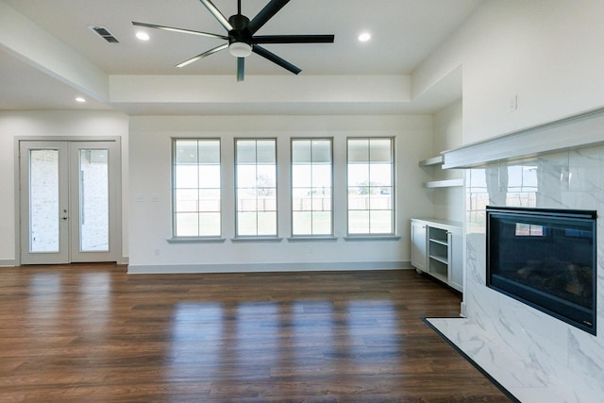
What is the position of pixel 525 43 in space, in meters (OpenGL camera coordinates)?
(1.81, 1.28, -2.40)

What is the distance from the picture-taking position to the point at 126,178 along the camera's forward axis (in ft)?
19.4

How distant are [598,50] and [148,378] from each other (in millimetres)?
3776

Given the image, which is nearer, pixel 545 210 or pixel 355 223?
pixel 545 210

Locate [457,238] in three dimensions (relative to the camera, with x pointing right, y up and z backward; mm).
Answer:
(2009, -476, -3828)

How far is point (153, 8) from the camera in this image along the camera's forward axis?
9.75ft

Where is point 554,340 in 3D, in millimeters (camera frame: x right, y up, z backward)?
(1803, -991, -2113)

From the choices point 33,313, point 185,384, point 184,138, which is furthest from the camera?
point 184,138

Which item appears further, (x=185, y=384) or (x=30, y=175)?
(x=30, y=175)

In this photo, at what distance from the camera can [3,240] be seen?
581 cm

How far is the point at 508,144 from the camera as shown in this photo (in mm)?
2270

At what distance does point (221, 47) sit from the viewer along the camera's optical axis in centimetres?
278

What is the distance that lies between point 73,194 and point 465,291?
6.97m

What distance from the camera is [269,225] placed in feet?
17.6

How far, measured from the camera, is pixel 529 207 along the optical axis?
2.40m

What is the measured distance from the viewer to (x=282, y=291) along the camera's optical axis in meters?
4.20

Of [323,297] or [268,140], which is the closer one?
[323,297]

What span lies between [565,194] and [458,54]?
2035 millimetres

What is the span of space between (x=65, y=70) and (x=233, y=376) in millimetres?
4105

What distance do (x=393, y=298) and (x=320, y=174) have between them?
249 cm

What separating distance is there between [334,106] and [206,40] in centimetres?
209

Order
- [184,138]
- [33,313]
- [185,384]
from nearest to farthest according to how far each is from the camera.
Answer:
[185,384], [33,313], [184,138]

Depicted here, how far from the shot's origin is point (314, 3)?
9.52 feet
